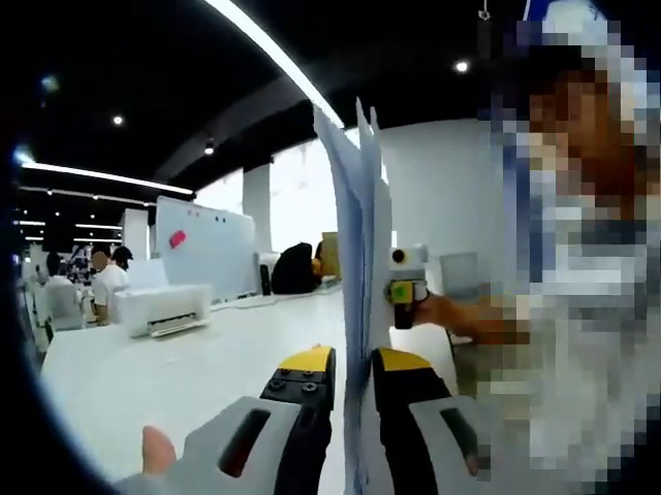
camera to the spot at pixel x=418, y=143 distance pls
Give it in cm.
232.5 centimeters

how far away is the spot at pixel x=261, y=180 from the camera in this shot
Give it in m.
3.215 meters

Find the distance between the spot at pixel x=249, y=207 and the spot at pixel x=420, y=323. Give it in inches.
138.3 inches

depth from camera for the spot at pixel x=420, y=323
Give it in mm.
374 millimeters

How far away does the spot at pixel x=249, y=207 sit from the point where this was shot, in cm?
328.5 centimeters

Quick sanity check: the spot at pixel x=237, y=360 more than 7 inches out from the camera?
yes

